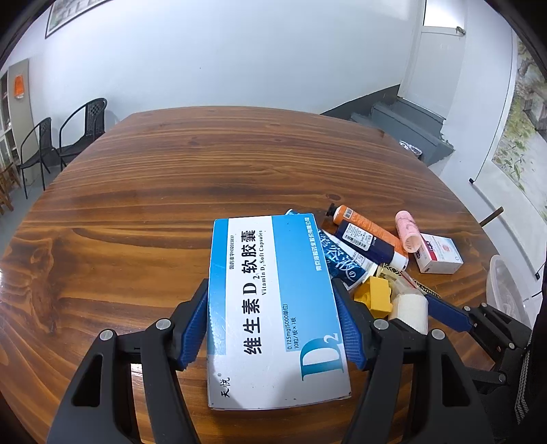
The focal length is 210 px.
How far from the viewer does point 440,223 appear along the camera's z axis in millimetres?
284

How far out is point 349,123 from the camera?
0.646 metres

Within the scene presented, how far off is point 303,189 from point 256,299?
0.215 m

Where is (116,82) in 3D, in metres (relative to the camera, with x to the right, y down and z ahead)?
(-1.364, -1.308, 1.145)

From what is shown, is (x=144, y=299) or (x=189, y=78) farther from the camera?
(x=189, y=78)

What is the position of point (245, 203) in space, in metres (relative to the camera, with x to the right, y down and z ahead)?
(-0.028, -0.031, 0.250)

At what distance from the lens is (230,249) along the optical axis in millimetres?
118

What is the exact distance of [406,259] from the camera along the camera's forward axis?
0.614 feet

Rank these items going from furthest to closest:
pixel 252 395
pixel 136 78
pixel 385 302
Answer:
pixel 136 78
pixel 385 302
pixel 252 395

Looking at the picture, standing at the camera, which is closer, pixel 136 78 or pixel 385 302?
pixel 385 302

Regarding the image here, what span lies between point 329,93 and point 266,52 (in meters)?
0.658

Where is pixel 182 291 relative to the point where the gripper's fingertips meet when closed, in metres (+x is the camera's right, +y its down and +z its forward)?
(-0.071, 0.017, 0.029)

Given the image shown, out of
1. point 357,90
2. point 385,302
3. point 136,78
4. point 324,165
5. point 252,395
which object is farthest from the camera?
point 357,90

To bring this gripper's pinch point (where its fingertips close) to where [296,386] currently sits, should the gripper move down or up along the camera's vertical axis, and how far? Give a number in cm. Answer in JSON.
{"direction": "down", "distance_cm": 3.3}

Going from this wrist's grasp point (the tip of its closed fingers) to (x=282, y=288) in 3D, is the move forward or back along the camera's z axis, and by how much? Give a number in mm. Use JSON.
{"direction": "back", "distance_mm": 27}

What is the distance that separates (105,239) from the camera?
182 mm

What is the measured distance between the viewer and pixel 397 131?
4.408 ft

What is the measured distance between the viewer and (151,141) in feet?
1.208

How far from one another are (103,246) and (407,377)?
1.057ft

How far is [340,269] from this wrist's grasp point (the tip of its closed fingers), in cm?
6.2

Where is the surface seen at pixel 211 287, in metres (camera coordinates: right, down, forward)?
(-0.030, 0.030, 0.104)

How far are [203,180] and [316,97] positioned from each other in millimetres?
1762

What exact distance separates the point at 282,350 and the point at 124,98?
2.159 meters

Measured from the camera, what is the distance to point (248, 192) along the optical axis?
0.266m

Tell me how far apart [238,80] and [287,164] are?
156.3 centimetres

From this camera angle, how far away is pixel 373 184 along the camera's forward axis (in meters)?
0.334

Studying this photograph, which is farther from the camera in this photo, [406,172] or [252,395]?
[406,172]
